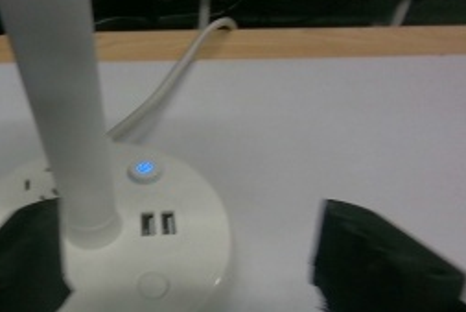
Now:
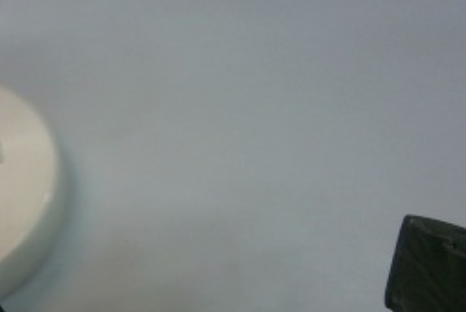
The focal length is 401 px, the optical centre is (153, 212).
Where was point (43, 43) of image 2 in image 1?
[218, 124]
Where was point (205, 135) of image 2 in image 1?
hidden
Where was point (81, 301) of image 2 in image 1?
out of view
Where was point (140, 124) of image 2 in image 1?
[311, 213]
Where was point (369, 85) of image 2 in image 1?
out of view
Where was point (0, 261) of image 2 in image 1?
out of view
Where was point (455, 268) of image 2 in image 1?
on the gripper
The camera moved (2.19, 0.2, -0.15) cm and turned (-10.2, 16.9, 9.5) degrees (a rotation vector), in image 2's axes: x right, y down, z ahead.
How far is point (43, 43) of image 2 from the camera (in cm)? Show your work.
Match in image 1: (218, 124)
Lens distortion: small
Corrected for the turn = (218, 124) rotated by (10.2, -16.9, -9.5) degrees = (77, 45)
Disparity in x = 77 − 43 = 34 px
Pixels from centre = 77 − 153 = -76 px
Depth = (focal length × move right − pixels from centre × move ahead) ÷ disparity = (401 × 2.19 − (-76) × (-0.15)) ÷ 34 = (878.19 − 11.4) ÷ 34 = 866.79 ÷ 34 = 25.5 cm
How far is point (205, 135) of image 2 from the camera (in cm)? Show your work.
Match in image 1: hidden, so can't triangulate
Estimated depth ≈ 22.4 cm
